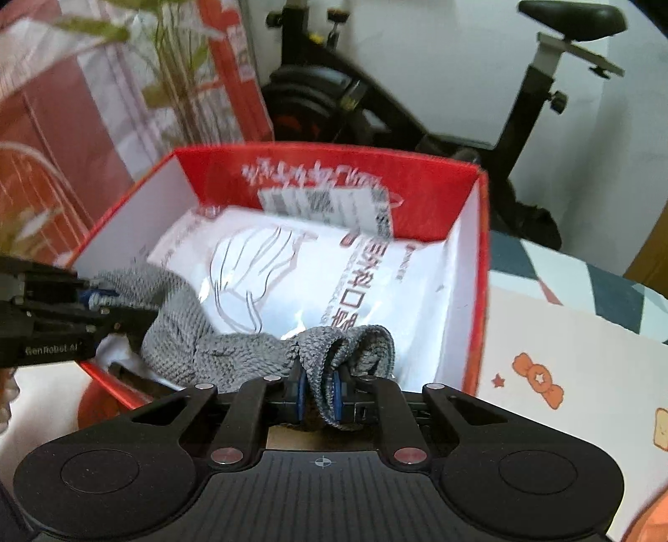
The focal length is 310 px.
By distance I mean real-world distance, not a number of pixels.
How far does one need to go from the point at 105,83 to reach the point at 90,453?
563mm

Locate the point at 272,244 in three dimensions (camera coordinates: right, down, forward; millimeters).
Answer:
(-39, -37, 243)

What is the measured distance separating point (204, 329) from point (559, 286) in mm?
345

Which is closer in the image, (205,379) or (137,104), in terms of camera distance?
(205,379)

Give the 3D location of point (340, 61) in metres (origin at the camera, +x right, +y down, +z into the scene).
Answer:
(0.047, -0.550, 0.599)

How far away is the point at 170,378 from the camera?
180 millimetres

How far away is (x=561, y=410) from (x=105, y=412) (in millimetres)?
429

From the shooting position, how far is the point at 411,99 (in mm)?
812

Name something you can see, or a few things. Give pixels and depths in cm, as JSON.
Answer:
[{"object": "red box", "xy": [480, 267], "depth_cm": 14.3}]

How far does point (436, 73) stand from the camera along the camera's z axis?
705mm

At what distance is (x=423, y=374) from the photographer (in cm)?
15.4

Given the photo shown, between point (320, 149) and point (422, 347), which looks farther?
point (320, 149)

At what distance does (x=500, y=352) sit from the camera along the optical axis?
23.5cm

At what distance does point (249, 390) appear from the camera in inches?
3.72

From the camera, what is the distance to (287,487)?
5.2 centimetres

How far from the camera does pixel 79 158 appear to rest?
14.11 inches

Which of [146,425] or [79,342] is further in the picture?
[79,342]
